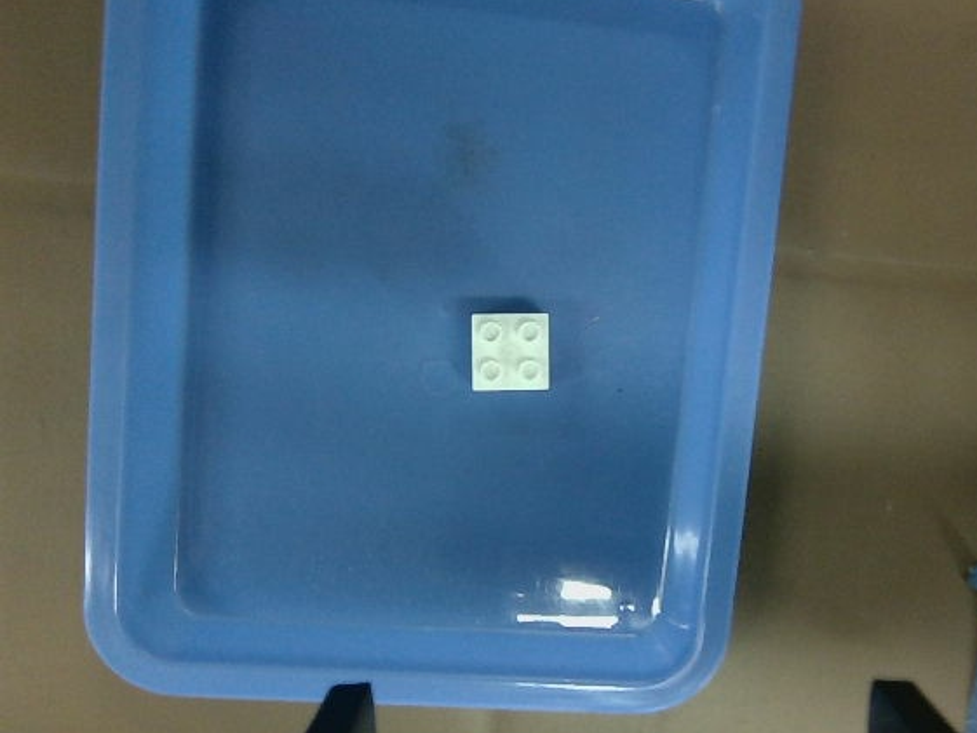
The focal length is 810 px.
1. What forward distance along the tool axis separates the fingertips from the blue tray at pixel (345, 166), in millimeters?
225
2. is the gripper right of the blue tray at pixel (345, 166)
Yes
